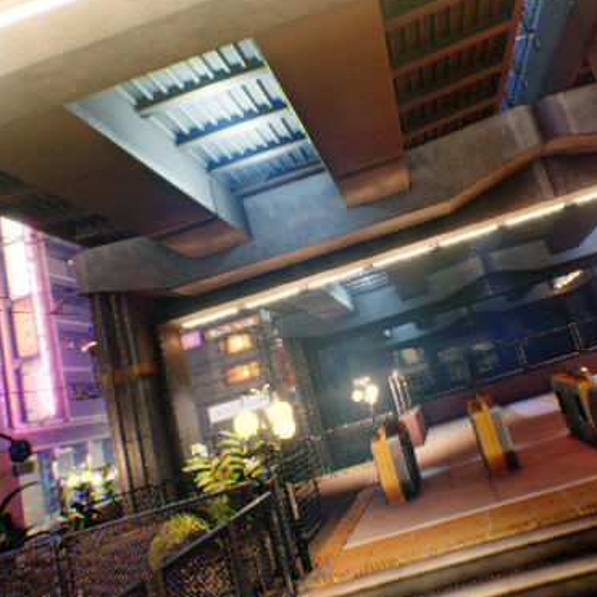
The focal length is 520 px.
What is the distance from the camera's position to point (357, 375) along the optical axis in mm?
64043

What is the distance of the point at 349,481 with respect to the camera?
12482mm

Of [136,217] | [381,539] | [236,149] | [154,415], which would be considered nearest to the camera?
[381,539]

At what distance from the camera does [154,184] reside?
1228cm

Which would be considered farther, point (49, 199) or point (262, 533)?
point (49, 199)

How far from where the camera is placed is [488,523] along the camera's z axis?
19.3 feet

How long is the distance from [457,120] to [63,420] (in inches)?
1131

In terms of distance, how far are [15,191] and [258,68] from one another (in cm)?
755

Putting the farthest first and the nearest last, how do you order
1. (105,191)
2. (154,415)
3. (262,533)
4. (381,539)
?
1. (154,415)
2. (105,191)
3. (381,539)
4. (262,533)

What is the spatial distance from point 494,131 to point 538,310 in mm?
65797

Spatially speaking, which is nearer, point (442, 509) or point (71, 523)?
point (442, 509)

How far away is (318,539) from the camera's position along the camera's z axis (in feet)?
25.8

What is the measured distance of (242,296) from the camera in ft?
60.8

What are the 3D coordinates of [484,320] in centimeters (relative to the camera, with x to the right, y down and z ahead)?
(2328, 266, 6141)

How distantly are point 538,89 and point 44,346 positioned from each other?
93.0 feet

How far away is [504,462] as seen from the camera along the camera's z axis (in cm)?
810

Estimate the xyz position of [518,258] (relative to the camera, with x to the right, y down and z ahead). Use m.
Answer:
(16.05, -2.88, 35.37)

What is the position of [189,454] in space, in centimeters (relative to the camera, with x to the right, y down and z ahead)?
(-352, 523, 1855)

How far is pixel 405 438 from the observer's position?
956 centimetres

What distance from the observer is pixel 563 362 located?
61.8 ft

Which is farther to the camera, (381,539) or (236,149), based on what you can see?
(236,149)

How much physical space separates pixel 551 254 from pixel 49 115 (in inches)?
1342

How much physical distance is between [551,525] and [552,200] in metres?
13.7
